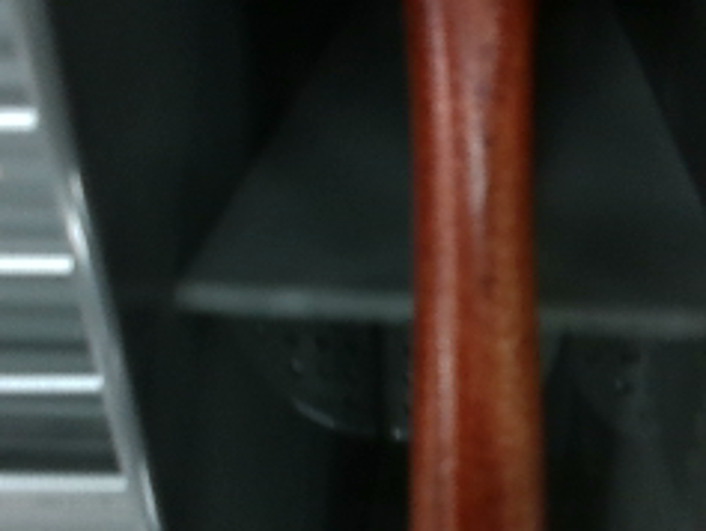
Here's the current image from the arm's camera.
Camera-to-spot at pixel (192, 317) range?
~79 millimeters
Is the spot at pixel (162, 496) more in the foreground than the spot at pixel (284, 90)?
Yes
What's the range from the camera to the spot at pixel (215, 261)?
~78 millimeters
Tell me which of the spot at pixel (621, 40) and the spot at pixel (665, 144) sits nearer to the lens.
The spot at pixel (665, 144)
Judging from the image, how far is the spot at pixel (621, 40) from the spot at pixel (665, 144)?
~31 millimeters
